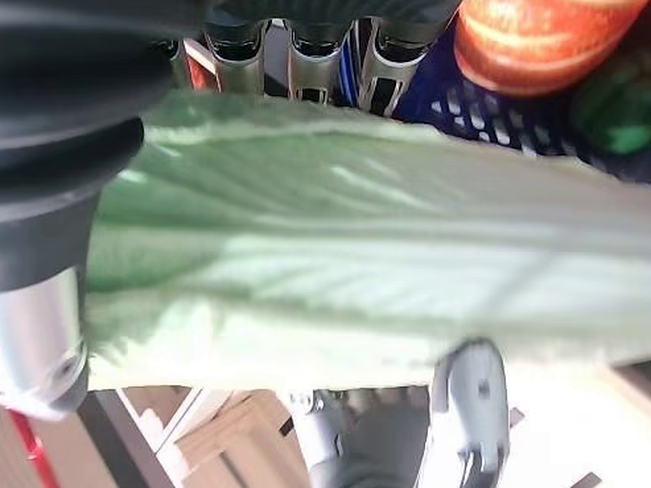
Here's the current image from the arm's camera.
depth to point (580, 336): 5.6 inches
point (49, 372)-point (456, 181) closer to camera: Point (49, 372)
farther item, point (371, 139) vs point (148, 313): Point (371, 139)
